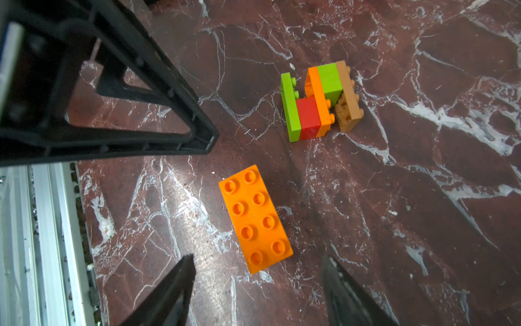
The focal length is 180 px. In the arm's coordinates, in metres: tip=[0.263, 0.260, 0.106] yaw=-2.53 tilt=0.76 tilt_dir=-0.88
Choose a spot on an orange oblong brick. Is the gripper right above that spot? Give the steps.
Orange oblong brick: at (256, 221)
Where the gripper would land: (260, 255)
Gap right in the picture ≈ -0.003 m
Gap up in the picture ≈ 0.019 m
Picture right, in the arm's axes = (cos(yaw), sin(yaw)) = (cos(-2.53), sin(-2.53)) = (-0.819, -0.574)
Picture up, in the arm's axes = (-sin(yaw), cos(yaw)) = (0.574, -0.819)
Move = gap right × picture right + gap up × picture up = -0.003 × (-0.819, -0.574) + 0.019 × (0.574, -0.819) = (0.013, -0.014) m
Target = tip + move = (0.263, 0.260) + (0.013, -0.014) = (0.276, 0.246) m
Length of the move = √(0.013² + (-0.014)²) = 0.019 m
Lined up (within 0.02 m)? 0.019 < 0.02, so yes
